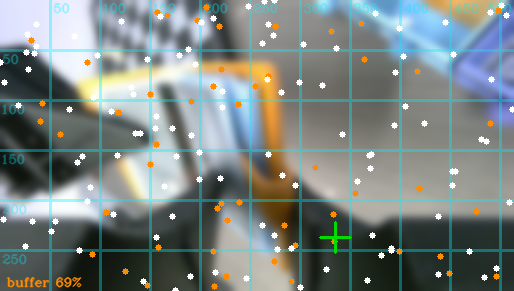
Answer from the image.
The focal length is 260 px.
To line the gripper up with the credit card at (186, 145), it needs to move 43 millimeters to the left.
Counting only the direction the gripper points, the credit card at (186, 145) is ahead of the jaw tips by 26 millimeters.
